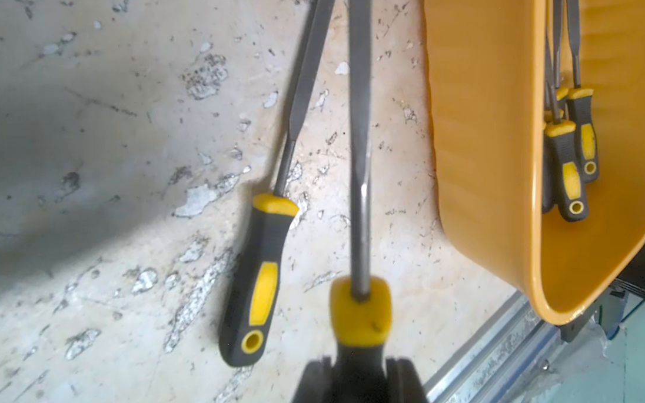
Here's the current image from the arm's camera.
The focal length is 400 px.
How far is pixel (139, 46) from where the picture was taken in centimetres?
12.4
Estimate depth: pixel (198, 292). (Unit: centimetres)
15.6
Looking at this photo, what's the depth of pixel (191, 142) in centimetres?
14.0
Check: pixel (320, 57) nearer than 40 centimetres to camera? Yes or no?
Yes.
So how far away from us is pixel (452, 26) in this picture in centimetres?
15.7
